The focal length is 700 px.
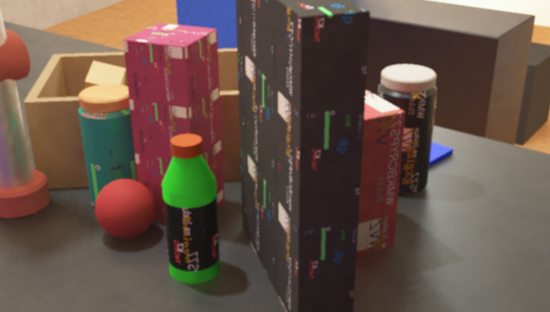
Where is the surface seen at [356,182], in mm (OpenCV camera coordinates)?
(70, 23, 598)

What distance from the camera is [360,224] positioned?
74.8 centimetres

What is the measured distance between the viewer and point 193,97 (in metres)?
0.76

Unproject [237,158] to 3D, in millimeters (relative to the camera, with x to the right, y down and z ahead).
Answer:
(-49, 3, 922)

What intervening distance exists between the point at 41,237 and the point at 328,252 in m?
0.37

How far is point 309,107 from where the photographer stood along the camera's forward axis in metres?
0.56

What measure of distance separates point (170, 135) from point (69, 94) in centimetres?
35.0

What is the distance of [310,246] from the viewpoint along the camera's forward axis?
0.61 meters

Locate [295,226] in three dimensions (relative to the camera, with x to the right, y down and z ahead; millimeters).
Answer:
(18, 61, 609)

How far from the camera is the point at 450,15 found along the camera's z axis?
79.26 inches

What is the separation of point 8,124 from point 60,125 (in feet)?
0.27

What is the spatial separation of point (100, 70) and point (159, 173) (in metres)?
0.21

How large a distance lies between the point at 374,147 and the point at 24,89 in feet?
2.57

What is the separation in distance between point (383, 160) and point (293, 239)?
160 millimetres

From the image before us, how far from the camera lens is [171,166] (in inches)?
26.95

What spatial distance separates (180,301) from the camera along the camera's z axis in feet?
2.28

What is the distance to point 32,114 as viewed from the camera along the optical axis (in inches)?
34.25

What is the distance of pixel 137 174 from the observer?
81.4 cm
